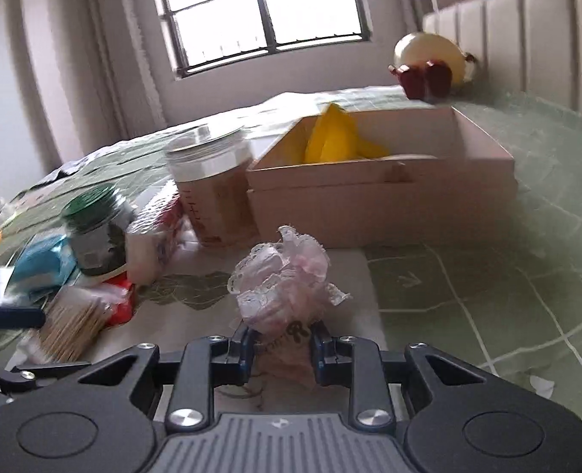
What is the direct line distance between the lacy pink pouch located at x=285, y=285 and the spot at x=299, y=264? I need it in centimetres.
approx 1.1 centimetres
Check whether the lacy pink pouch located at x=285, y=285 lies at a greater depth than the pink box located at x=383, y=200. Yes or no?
No.
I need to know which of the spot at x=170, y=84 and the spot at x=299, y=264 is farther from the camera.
The farther one is the spot at x=170, y=84.
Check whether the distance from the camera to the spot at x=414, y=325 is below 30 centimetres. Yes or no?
Yes.
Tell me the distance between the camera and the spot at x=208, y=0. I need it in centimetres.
174.9 centimetres or so.
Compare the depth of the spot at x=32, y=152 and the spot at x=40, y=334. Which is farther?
The spot at x=32, y=152 is farther.
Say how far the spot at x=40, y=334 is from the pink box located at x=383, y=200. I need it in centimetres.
Somewhere around 26.5 centimetres.
